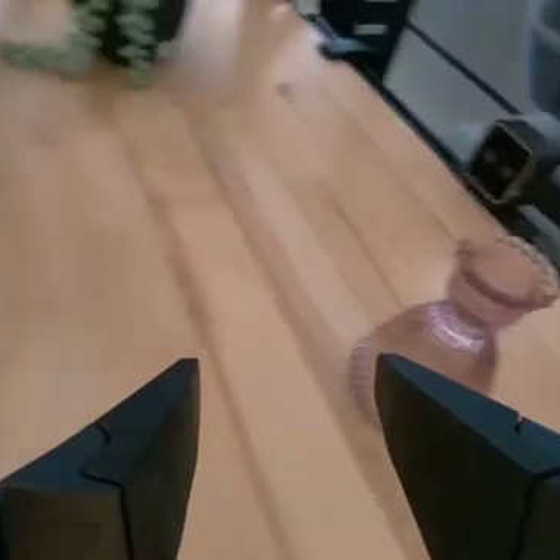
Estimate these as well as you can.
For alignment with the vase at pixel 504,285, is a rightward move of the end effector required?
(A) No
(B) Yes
B
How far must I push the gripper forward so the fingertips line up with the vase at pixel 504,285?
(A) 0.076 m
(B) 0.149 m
A
